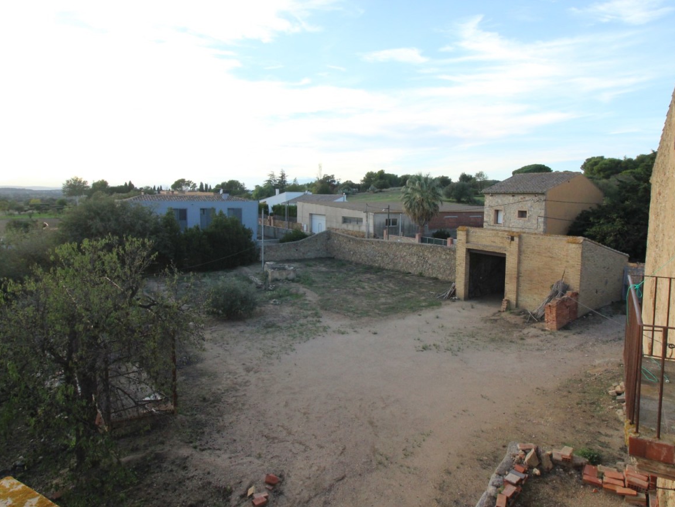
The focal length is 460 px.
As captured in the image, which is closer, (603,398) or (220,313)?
(603,398)

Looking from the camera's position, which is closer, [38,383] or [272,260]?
[38,383]

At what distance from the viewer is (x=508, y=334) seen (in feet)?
55.5

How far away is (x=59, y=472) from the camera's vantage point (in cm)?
827

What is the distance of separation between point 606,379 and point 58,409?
12.7 metres

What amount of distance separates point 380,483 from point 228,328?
1124 cm

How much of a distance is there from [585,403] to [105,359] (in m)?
10.6

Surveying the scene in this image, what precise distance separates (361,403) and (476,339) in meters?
6.69

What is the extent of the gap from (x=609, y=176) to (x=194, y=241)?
36489 mm

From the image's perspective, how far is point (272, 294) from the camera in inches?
924

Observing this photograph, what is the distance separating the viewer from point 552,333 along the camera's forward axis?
16497 mm

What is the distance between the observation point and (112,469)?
739cm

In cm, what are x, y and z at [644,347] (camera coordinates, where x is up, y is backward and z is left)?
(-161, -769, -530)

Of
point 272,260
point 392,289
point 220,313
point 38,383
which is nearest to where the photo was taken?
point 38,383

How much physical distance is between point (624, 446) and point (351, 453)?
17.8ft

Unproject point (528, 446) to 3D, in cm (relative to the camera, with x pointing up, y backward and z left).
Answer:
(-357, -835, -354)

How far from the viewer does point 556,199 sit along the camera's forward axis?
1011 inches

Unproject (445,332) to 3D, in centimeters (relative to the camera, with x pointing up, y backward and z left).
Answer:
(-301, -1733, -415)

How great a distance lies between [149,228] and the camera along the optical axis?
29.0 meters

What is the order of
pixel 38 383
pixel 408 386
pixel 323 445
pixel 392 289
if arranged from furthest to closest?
pixel 392 289 > pixel 408 386 > pixel 323 445 > pixel 38 383

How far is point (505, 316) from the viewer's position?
62.3 ft

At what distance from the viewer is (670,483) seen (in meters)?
5.61

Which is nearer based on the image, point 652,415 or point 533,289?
point 652,415
